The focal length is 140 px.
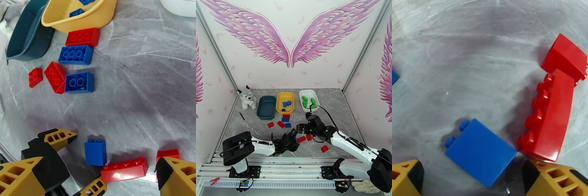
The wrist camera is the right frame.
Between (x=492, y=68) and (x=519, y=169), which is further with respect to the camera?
(x=492, y=68)

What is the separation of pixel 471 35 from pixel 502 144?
11.2 cm

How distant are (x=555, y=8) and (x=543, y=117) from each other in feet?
0.75

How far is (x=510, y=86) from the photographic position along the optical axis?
117 millimetres

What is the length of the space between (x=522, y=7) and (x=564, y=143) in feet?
0.62

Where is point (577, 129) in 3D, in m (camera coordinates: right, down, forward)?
(0.088, 0.030, 0.110)

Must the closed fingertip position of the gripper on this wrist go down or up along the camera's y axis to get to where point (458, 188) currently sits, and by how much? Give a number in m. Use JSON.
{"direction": "down", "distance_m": 0.019}

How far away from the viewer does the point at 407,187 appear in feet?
0.18

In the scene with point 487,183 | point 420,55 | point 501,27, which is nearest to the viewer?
point 487,183

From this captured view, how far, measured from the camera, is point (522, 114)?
0.11 m

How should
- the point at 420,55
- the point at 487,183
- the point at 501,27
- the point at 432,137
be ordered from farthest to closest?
the point at 501,27
the point at 420,55
the point at 432,137
the point at 487,183

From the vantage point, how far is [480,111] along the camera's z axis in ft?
0.35

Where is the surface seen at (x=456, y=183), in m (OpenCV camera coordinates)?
(-0.024, 0.066, 0.085)

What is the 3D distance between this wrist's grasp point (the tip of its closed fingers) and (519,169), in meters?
0.03

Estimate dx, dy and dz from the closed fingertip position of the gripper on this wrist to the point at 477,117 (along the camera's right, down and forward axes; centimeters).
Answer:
(-0.2, -3.5, 1.6)

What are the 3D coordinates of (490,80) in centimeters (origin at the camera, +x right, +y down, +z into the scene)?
(0.0, -1.5, 11.7)

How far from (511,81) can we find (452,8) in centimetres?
13.4

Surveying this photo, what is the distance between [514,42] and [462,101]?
85 millimetres

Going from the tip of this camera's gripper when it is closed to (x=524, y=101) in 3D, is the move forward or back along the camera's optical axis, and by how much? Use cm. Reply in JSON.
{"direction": "forward", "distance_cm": 2.5}

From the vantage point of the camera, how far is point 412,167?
2.66 inches

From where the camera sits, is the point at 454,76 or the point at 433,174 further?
the point at 454,76

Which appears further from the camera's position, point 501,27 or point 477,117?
point 501,27

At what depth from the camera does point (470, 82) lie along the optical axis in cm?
11.5

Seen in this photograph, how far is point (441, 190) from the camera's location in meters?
0.08

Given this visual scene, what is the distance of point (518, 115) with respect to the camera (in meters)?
0.11

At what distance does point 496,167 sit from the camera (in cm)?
7.9

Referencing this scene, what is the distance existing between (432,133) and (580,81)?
16.3 centimetres
